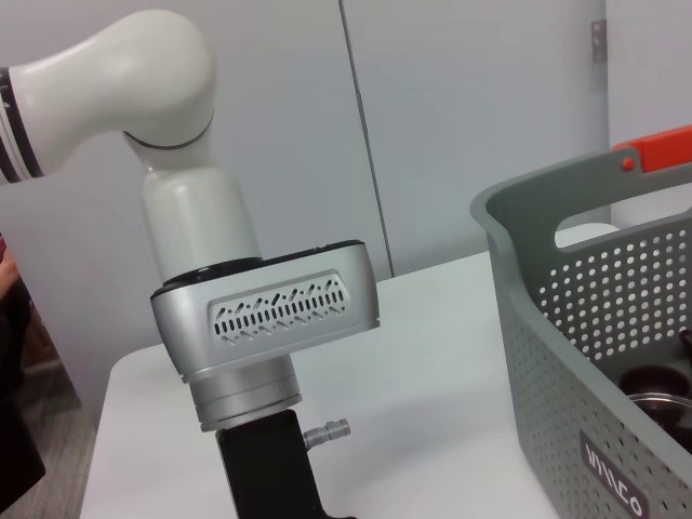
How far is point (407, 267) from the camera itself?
2.596 ft

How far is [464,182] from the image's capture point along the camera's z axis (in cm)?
75.6

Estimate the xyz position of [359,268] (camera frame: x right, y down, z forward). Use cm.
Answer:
(0.4, 0.3, 36.0)

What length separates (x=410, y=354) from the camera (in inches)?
23.81

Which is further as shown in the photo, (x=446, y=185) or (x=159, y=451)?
(x=446, y=185)

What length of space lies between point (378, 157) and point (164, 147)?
0.38m

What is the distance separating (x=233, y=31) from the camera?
0.65 meters

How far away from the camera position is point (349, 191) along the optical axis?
0.74 metres

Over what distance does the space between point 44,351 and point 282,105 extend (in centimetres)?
201.0

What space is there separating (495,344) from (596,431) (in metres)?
0.28

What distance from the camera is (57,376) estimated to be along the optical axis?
2.25 metres

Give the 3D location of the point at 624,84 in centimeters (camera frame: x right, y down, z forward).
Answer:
(28.1, -18.5, 68.4)

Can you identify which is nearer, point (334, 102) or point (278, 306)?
point (278, 306)

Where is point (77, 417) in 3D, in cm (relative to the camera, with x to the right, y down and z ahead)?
(-83.7, 47.0, 201.2)

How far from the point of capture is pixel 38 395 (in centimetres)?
218.6

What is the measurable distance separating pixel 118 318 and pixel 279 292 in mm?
471

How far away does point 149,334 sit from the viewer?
0.77 metres

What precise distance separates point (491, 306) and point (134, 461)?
13.97 inches

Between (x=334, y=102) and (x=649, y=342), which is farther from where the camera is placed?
(x=334, y=102)

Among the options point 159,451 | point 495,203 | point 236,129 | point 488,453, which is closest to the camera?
point 495,203

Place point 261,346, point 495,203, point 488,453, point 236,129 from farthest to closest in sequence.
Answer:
point 236,129 > point 488,453 > point 495,203 > point 261,346

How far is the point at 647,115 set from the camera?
2.221 feet

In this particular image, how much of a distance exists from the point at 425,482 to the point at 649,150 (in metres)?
0.27
